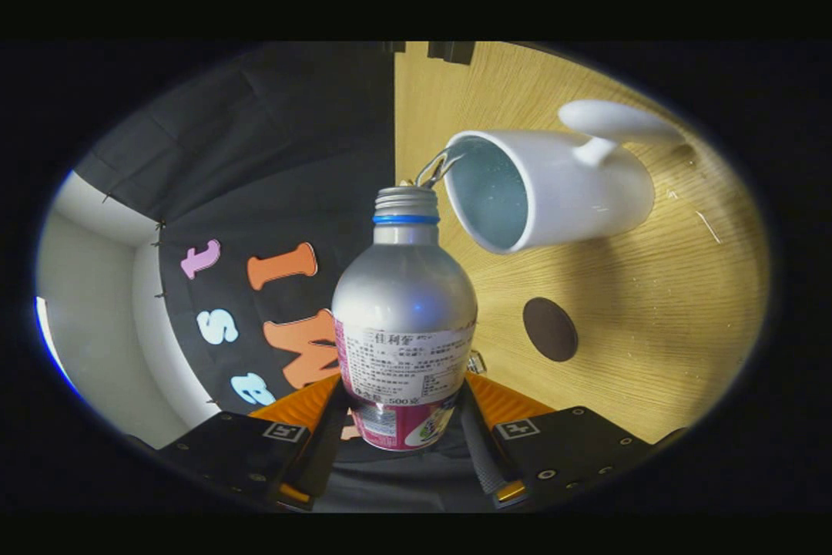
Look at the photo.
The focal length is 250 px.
Prompt: Please tell me the depth of the silver bottle as seen from the camera. Answer in centimetres. No need to be exact. Return JSON.
Response: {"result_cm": 9}

Prompt: Can you estimate how wide the silver bottle actually is (centimetres)? No need to be exact. Return JSON.
Response: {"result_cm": 6}

